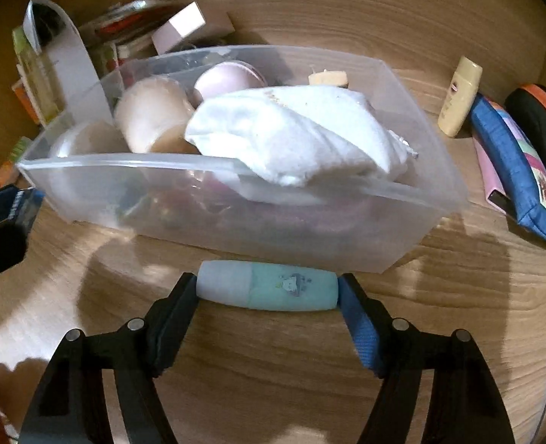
* **the point at 294,385 distance from viewpoint (millimeters):** 95
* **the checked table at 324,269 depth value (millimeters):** checked table not found
* **range to the point at 268,44 (millimeters):** 233
